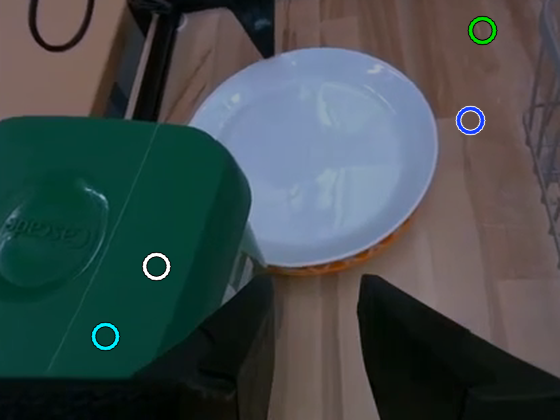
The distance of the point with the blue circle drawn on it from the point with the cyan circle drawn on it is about 15 inches.
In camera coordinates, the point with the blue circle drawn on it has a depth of 16 inches.
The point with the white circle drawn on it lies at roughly 7 inches from the camera.
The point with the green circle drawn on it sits 19 inches from the camera.
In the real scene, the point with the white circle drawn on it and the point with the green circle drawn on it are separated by 18 inches, point to point.
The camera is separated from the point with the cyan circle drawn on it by 6 inches.
